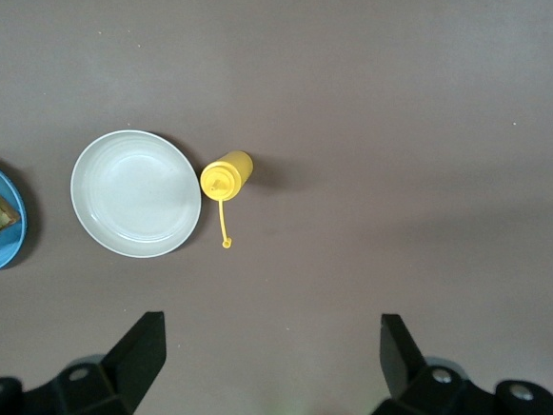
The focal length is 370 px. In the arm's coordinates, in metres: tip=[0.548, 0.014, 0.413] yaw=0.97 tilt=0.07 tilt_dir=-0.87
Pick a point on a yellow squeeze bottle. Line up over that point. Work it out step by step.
Yellow squeeze bottle: at (227, 174)
Going straight down, the gripper lands at: (295, 179)
Offset right in the image ≈ -0.073 m
Offset up in the image ≈ 0.030 m
Image right, in the arm's axes = (cos(yaw), sin(yaw)) = (cos(0.97), sin(0.97)) = (0.565, 0.825)
Image up, in the arm's axes = (-sin(yaw), cos(yaw)) = (-0.825, 0.565)
Move = offset right · image right + offset up · image up = -0.073 · (0.565, 0.825) + 0.030 · (-0.825, 0.565) = (-0.066, -0.043) m
Target = tip + move = (0.548, 0.014) + (-0.066, -0.043) = (0.482, -0.029) m
Distance to move = √((-0.066)² + (-0.043)²) = 0.079 m
Lined up already (within 0.02 m)? 0.079 ≥ 0.02, so no
